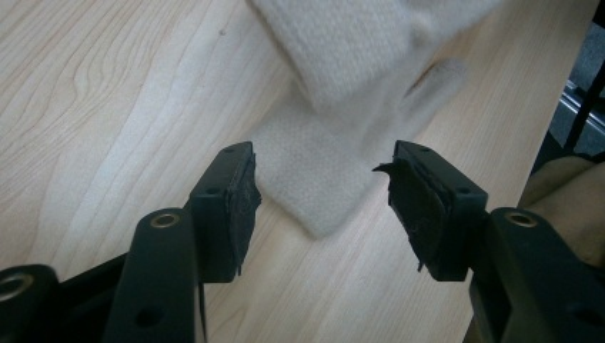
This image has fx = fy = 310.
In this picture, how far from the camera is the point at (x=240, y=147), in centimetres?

10.3 cm

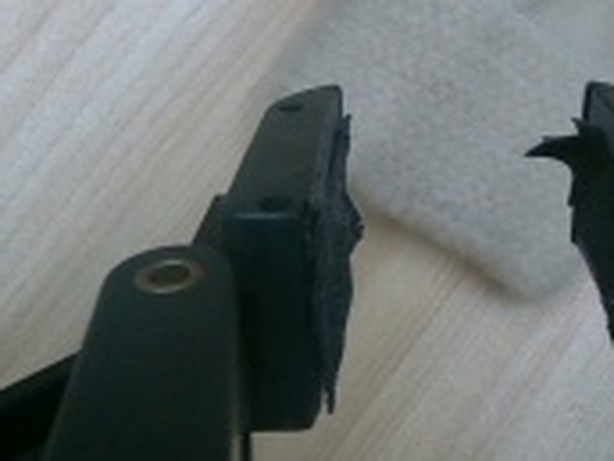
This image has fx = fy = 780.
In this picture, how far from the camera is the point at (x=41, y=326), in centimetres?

16.9 cm

